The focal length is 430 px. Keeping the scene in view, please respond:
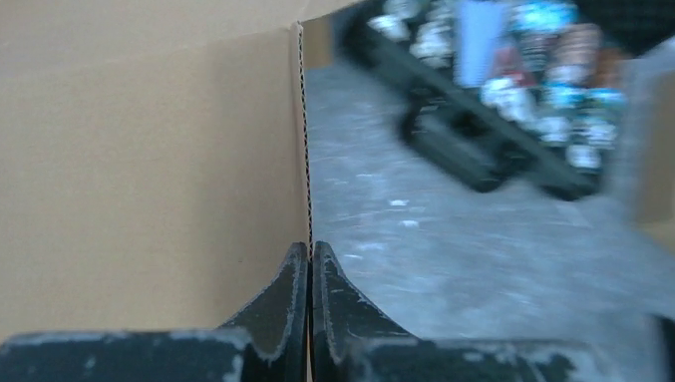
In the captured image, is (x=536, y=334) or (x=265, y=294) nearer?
(x=265, y=294)

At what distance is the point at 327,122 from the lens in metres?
0.445

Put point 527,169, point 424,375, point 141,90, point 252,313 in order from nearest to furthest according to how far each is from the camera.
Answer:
point 424,375 < point 252,313 < point 141,90 < point 527,169

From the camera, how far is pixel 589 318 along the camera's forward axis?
0.499m

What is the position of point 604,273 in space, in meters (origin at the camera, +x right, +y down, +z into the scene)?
(0.318, 0.099, 0.524)

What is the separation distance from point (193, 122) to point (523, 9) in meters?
0.422

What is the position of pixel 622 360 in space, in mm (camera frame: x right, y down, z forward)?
(325, 194, 500)

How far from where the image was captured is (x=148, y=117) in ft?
0.686

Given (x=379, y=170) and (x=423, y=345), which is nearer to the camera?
(x=423, y=345)

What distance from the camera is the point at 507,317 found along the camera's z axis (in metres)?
0.460

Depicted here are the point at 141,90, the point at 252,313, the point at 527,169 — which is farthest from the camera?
the point at 527,169

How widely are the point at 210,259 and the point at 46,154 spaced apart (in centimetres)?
10.5

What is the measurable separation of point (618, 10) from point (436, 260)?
0.370 metres

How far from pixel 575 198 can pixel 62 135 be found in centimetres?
50.1

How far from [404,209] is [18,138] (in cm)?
33.5

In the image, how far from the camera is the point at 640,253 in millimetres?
554

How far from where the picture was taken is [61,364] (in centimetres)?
3.1

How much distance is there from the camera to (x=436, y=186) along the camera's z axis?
47.2cm

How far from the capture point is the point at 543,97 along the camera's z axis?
477mm

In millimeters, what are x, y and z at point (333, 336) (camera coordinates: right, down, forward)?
(-1, 25, 73)

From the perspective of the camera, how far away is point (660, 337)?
0.427 m

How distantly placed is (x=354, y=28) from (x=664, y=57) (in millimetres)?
547
